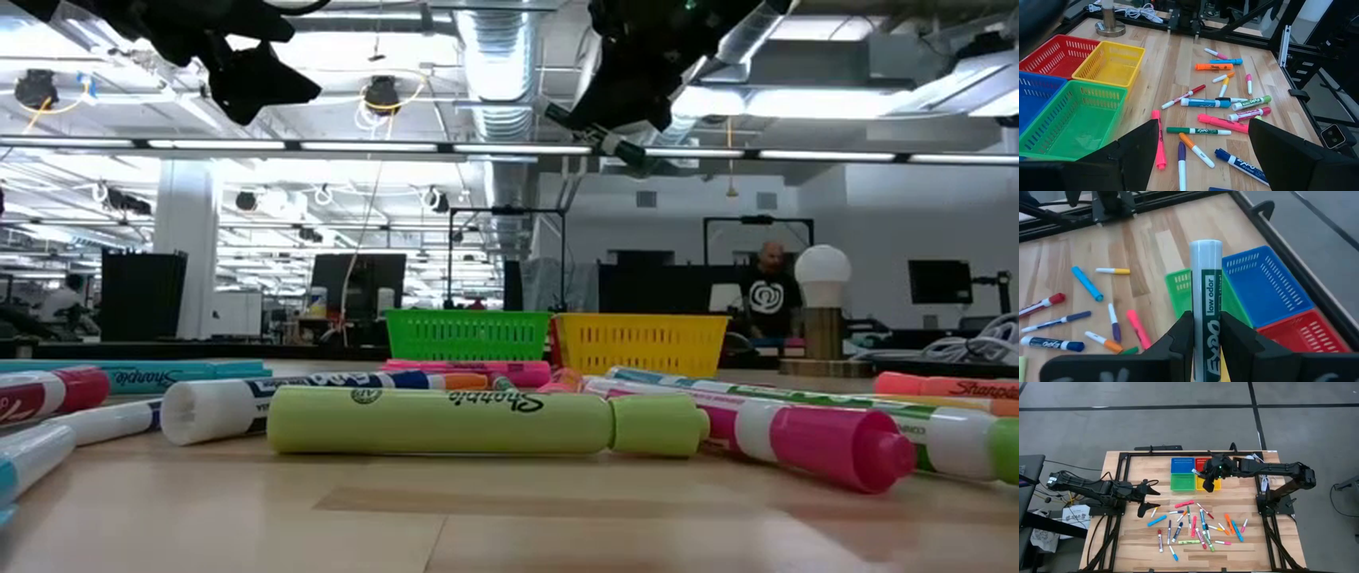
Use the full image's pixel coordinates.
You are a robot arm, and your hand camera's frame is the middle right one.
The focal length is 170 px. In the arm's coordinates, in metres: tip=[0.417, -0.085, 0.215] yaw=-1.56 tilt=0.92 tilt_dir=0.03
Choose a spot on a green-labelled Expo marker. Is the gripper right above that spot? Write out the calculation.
Green-labelled Expo marker: pixel (1206, 286)
Where the gripper would land: (1206, 316)
Gap right in the image ~ -0.001 m
Gap up in the image ~ 0.006 m
Image right, in the arm's axes = (cos(yaw), sin(yaw)) = (cos(-1.56), sin(-1.56)) = (0.011, -1.000)
Image up, in the arm's axes = (-sin(yaw), cos(yaw)) = (1.000, 0.011)
Move = gap right * image right + gap up * image up = -0.001 * (0.011, -1.000) + 0.006 * (1.000, 0.011) = (0.006, 0.001) m
Goal = tip + move = (0.417, -0.085) + (0.006, 0.001) = (0.423, -0.084) m
Length of the move = sqrt(0.006**2 + 0.001**2) = 0.006 m
Lined up (within 0.02 m)? 0.006 < 0.02, so yes
